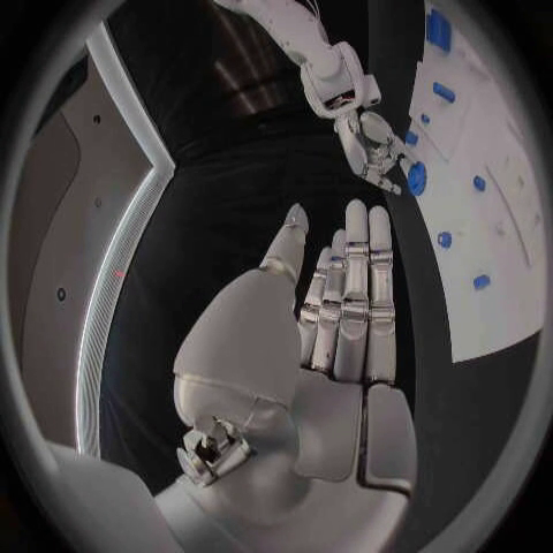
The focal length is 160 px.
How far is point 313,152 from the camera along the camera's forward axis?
990 mm

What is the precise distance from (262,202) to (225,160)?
2.055ft

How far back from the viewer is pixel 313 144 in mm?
1025

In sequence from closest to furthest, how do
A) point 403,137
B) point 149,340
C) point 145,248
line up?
point 403,137
point 149,340
point 145,248

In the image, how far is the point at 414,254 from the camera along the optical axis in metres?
0.294

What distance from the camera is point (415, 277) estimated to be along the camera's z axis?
287mm

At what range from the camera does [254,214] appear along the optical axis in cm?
88.0

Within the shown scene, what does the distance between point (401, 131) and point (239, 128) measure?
4.467ft

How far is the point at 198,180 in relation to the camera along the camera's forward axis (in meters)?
1.156

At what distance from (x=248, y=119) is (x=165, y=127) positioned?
926mm

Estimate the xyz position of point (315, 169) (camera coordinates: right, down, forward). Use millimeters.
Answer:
(227, -555, 921)

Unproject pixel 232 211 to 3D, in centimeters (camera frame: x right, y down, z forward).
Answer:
(-29.8, -32.7, 92.7)

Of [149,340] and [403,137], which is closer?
[403,137]

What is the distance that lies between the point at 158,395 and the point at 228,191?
109.9 centimetres

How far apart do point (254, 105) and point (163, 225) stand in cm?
109.6

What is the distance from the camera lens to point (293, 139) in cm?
108.9

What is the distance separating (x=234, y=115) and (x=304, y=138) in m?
0.647

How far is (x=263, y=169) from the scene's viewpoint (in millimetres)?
1012

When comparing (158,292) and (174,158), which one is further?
(174,158)

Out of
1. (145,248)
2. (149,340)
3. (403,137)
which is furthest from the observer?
(145,248)

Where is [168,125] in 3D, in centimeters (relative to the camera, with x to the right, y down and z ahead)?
(-113.3, -124.0, 107.5)

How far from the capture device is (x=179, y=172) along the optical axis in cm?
132.9

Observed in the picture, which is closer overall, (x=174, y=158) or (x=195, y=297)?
(x=195, y=297)
